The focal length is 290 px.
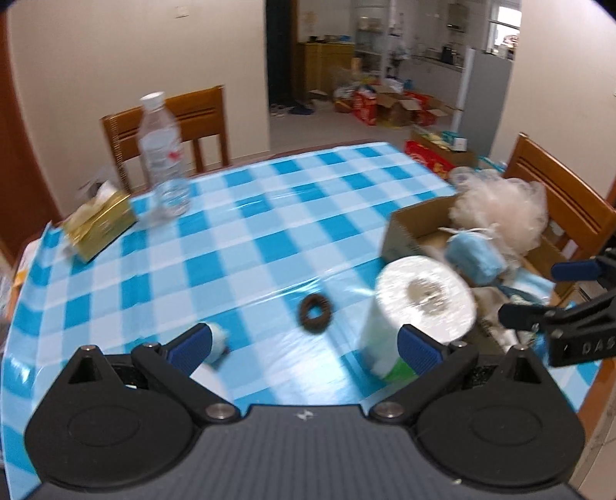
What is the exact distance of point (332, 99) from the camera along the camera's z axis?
11.334 ft

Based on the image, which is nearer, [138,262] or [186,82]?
[138,262]

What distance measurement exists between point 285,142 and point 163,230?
7.519 ft

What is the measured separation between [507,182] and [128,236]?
617mm

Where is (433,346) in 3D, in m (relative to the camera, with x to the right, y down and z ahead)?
(0.053, 0.036, 0.106)

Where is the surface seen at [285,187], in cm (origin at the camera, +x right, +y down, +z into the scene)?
(-3.8, -13.8, 54.7)

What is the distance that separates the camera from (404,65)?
3683 millimetres

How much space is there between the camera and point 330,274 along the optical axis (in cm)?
39.5

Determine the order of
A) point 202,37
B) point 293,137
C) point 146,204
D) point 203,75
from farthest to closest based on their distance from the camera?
point 293,137
point 203,75
point 202,37
point 146,204

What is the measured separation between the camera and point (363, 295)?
0.372m

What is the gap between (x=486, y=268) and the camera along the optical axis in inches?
12.32

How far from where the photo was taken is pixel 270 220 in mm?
475

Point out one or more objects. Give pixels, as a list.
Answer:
- small brown hair ring (315, 314)

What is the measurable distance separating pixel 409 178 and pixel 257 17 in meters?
1.774

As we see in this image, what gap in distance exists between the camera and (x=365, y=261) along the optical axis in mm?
416

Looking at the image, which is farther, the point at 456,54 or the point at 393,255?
the point at 456,54

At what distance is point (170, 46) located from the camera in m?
1.313

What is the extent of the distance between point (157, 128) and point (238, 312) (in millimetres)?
302
